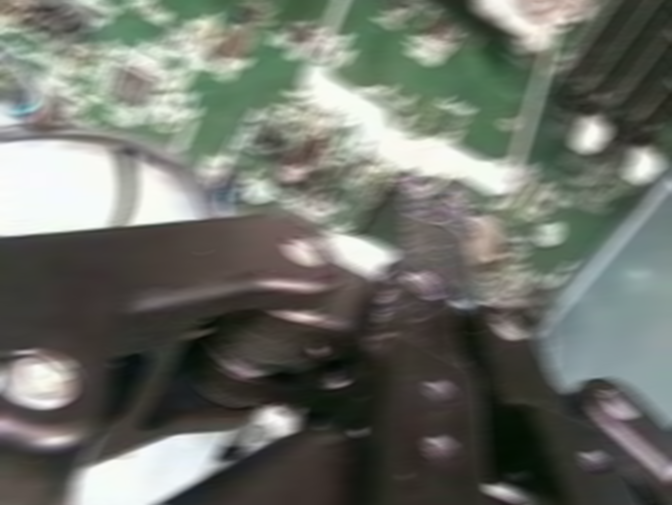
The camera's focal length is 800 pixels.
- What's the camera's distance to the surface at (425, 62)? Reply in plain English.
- Around 24.6 centimetres.
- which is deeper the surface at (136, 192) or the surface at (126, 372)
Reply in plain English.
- The surface at (136, 192) is further away.
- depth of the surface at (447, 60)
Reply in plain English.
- Approximately 24.5 centimetres.
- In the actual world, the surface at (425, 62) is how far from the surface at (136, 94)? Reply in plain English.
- Close to 9.2 centimetres.
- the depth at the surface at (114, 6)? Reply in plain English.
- I'd say 24.2 centimetres.
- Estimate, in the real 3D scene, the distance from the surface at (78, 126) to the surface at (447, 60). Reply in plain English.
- About 12.0 centimetres.
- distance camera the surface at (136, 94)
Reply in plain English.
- About 25.6 centimetres.
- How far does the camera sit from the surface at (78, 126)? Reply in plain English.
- 25.9 centimetres or so.
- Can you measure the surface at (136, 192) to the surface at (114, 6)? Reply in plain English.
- Around 6.9 centimetres.
